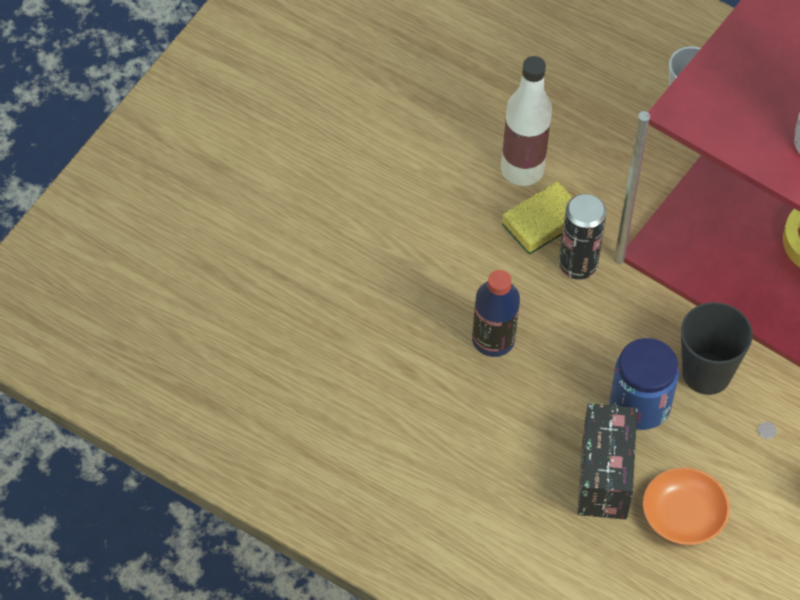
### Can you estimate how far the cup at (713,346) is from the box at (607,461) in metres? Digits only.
0.26

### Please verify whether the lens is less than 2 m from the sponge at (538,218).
no

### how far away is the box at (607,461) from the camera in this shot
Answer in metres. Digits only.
3.34

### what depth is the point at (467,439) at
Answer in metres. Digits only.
3.44

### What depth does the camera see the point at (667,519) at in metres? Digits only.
3.38

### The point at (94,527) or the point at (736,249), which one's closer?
point at (736,249)

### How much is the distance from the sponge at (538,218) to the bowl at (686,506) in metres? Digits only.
0.46

